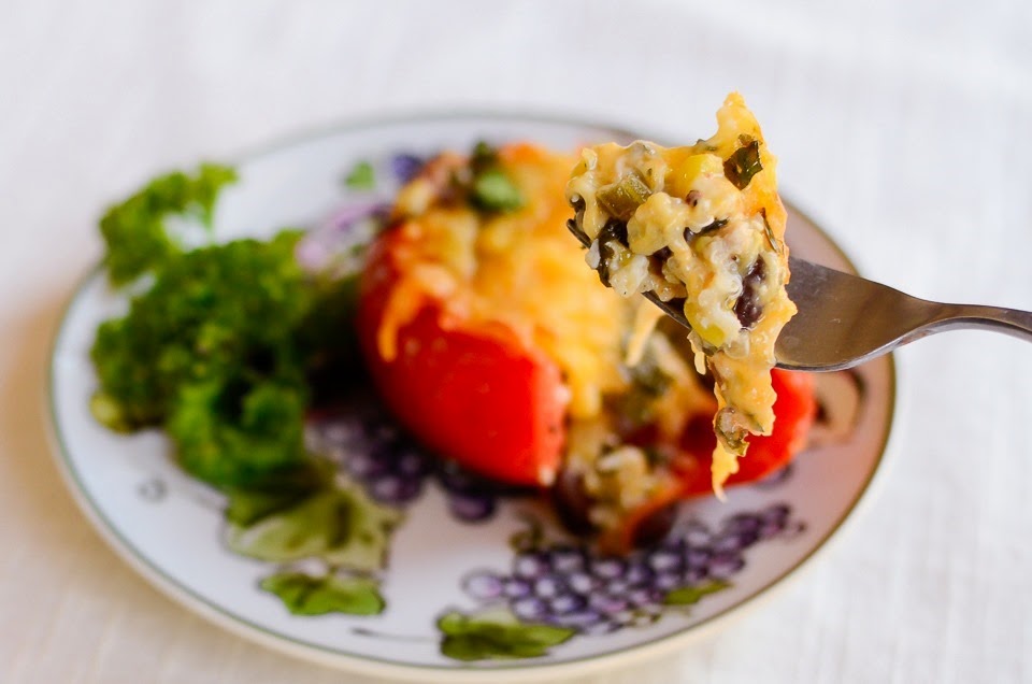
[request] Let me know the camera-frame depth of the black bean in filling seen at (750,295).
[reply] 11.1 inches
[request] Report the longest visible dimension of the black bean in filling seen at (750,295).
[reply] 0.5 inches
